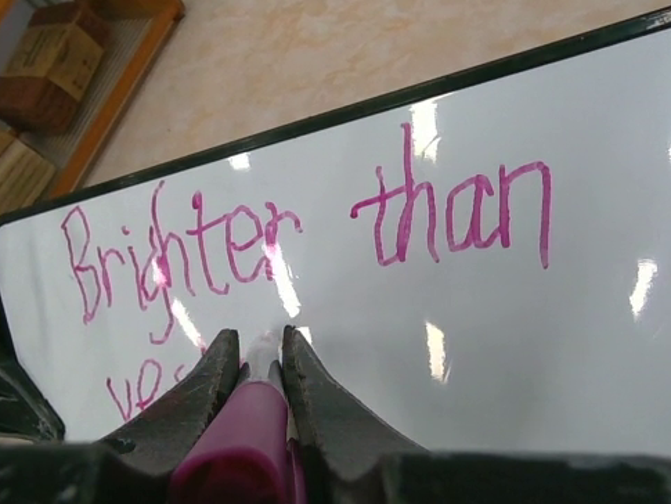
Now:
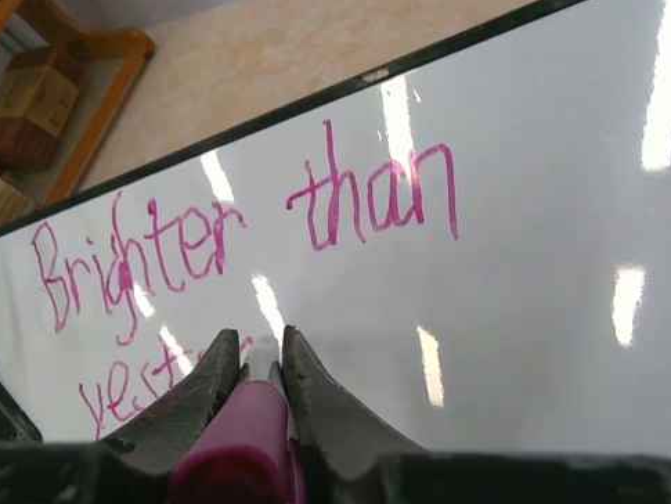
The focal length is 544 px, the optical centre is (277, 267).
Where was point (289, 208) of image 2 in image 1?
[354, 217]
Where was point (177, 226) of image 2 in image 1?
[225, 224]
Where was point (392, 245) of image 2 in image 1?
[468, 267]
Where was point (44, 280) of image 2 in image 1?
[74, 267]
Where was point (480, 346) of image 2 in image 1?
[561, 387]
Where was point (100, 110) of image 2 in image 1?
[125, 73]
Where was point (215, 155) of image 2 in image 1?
[273, 151]
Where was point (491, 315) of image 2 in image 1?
[578, 354]
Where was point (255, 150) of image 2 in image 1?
[319, 149]
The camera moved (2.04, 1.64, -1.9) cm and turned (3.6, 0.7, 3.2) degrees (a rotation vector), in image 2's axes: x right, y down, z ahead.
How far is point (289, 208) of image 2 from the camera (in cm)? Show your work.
In image 1: (354, 217)
Lens distortion: small
Corrected for the turn = (354, 217) rotated by (-3.6, -0.7, -3.2) degrees = (345, 247)
Shift in x = 345 - 289 = 56 px
Pixels from centre = 345 - 277 = 68 px
Depth = (focal length * move right - pixels from centre * move ahead) / shift = (544 * 2.04 - 68 * (-1.9)) / 56 = (1109.76 - (-129.2)) / 56 = 1238.96 / 56 = 22.1 cm
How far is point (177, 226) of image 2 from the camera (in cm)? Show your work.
In image 1: (225, 224)
Lens distortion: small
Corrected for the turn = (225, 224) rotated by (-3.6, -0.7, -3.2) degrees = (217, 261)
Shift in x = 217 - 177 = 40 px
Pixels from centre = 217 - 277 = -60 px
Depth = (focal length * move right - pixels from centre * move ahead) / shift = (544 * 2.04 - (-60) * (-1.9)) / 40 = (1109.76 - 114) / 40 = 995.76 / 40 = 24.9 cm
